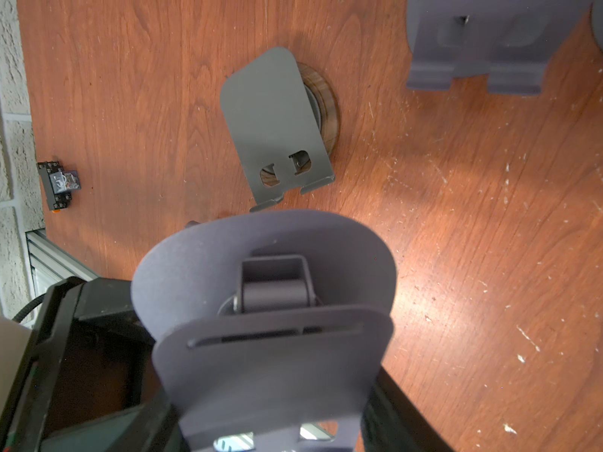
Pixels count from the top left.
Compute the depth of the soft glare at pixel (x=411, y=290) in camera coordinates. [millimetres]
205
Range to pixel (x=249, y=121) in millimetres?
192
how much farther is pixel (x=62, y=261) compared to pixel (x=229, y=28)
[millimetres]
228
